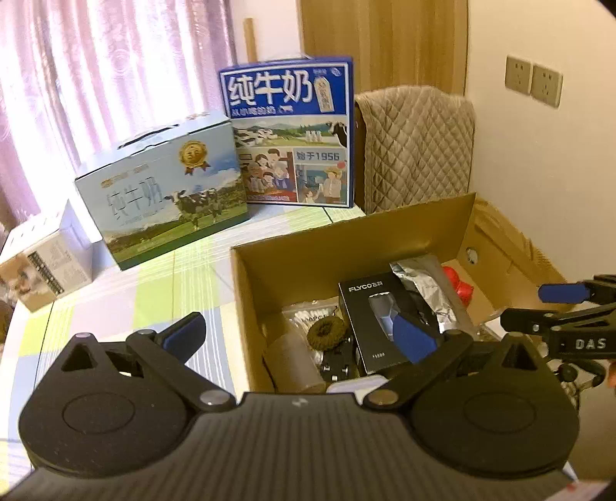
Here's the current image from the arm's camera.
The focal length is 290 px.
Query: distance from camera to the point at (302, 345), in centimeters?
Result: 30.9 centimeters
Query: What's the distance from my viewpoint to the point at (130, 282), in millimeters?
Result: 444 millimeters
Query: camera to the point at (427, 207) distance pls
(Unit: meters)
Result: 0.335 meters
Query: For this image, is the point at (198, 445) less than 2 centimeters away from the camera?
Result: no
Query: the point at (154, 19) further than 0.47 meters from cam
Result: yes
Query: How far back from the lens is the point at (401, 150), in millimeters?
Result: 623 millimeters
